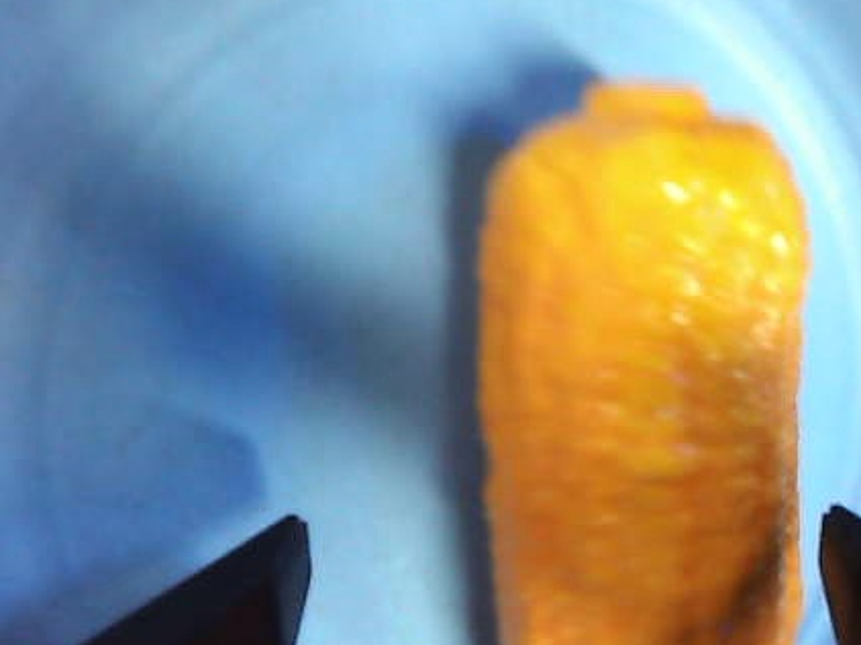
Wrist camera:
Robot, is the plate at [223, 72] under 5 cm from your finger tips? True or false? false
